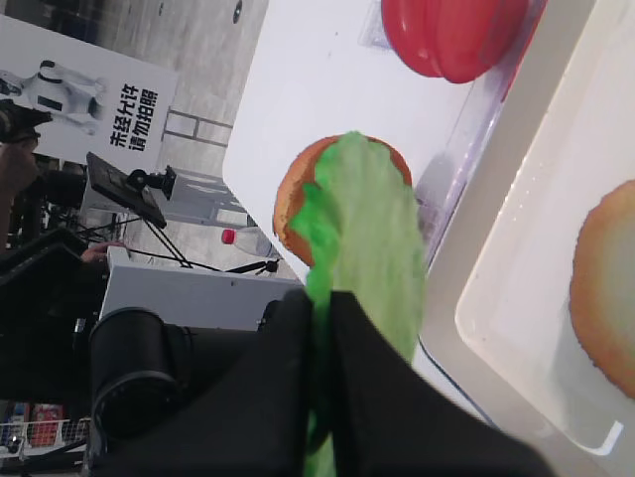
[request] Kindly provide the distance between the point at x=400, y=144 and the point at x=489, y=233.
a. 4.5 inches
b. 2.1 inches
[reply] a
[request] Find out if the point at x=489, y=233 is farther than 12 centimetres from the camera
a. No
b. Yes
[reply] b
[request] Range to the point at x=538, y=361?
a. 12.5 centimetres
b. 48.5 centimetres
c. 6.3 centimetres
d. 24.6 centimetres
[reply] d
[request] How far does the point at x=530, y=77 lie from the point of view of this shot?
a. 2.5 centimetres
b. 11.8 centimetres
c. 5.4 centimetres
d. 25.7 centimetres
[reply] d
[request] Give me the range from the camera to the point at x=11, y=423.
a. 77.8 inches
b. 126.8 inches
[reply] b
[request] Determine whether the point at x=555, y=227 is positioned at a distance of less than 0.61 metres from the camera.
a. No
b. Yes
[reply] b
